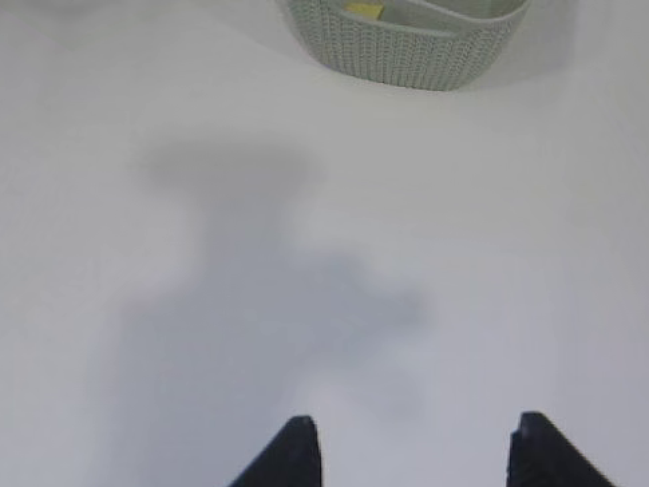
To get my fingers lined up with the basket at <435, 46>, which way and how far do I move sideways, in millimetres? 19 millimetres right.
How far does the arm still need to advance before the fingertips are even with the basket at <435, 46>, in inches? 12.1 inches.
